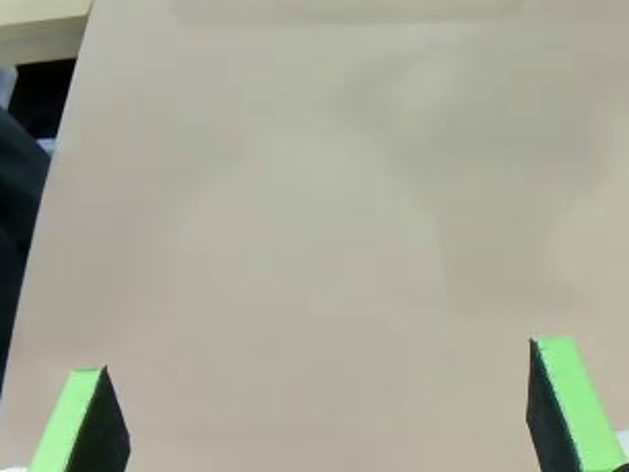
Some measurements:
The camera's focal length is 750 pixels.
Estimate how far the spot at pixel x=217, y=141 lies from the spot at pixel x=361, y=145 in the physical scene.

0.12 meters

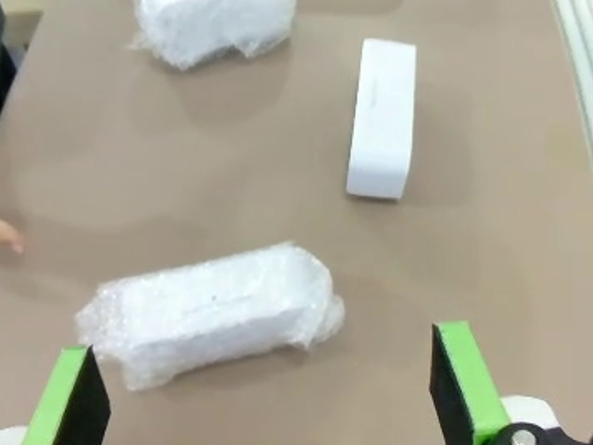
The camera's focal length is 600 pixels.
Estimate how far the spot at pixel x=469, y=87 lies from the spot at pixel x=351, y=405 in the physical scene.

0.33 meters

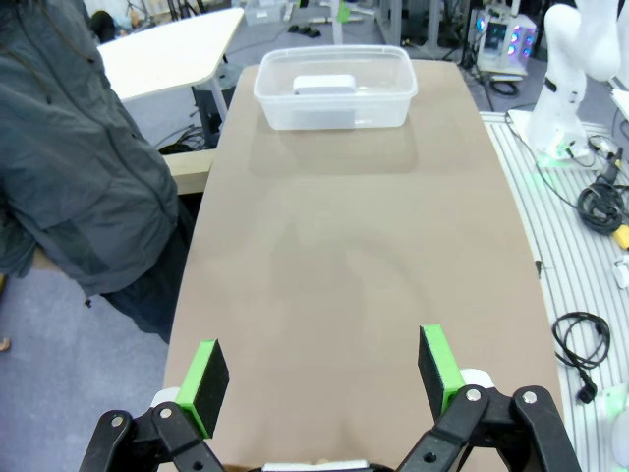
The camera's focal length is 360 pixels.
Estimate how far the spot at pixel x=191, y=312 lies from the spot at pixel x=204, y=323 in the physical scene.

0.03 meters

